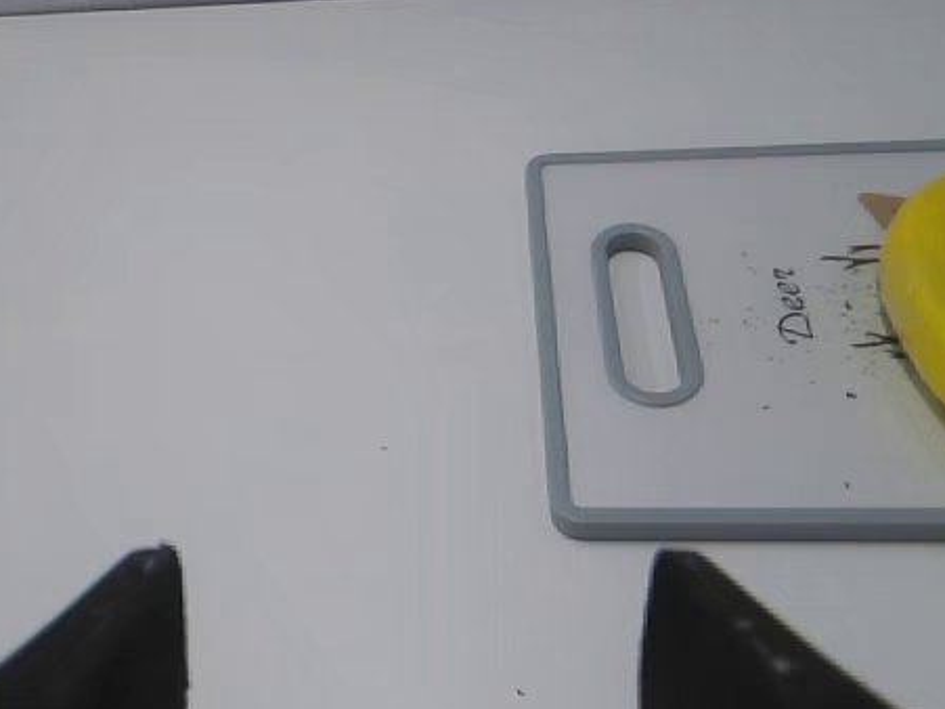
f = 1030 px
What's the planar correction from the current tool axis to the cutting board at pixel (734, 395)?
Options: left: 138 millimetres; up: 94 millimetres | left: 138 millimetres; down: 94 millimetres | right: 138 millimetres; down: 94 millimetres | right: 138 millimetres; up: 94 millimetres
right: 138 millimetres; down: 94 millimetres
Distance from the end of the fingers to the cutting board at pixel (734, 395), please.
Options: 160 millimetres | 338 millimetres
338 millimetres
